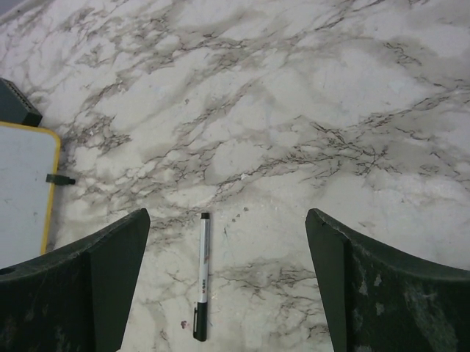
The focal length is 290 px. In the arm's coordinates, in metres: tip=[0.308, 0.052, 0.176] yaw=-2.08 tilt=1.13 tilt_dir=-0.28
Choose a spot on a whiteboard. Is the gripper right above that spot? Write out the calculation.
Whiteboard: pixel (30, 149)
Spot straight below the gripper: (302, 226)
Offset right in the picture ≈ -0.388 m
Offset up in the picture ≈ 0.122 m
Picture right, in the arm's axes = (cos(yaw), sin(yaw)) = (cos(-2.08), sin(-2.08)) = (-0.487, -0.873)
Picture up, in the arm's axes = (-sin(yaw), cos(yaw)) = (0.873, -0.487)
Move = offset right × picture right + offset up × picture up = -0.388 × (-0.487, -0.873) + 0.122 × (0.873, -0.487) = (0.295, 0.279) m
Target = tip + move = (0.308, 0.052) + (0.295, 0.279) = (0.603, 0.331) m
Length of the move = √(0.295² + 0.279²) = 0.406 m
Lined up (within 0.02 m)? 0.406 ≥ 0.02, so no
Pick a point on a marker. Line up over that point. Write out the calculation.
Marker: pixel (200, 323)
Spot straight below the gripper: (302, 226)
Offset right in the picture ≈ -0.118 m
Offset up in the picture ≈ -0.103 m
Picture right, in the arm's axes = (cos(yaw), sin(yaw)) = (cos(-2.08), sin(-2.08)) = (-0.487, -0.873)
Picture up, in the arm's axes = (-sin(yaw), cos(yaw)) = (0.873, -0.487)
Move = offset right × picture right + offset up × picture up = -0.118 × (-0.487, -0.873) + (-0.103) × (0.873, -0.487) = (-0.032, 0.153) m
Target = tip + move = (0.308, 0.052) + (-0.032, 0.153) = (0.276, 0.205) m
Length of the move = √((-0.032)² + 0.153²) = 0.156 m
Lined up before moving (within 0.02 m)? 0.156 ≥ 0.02, so no
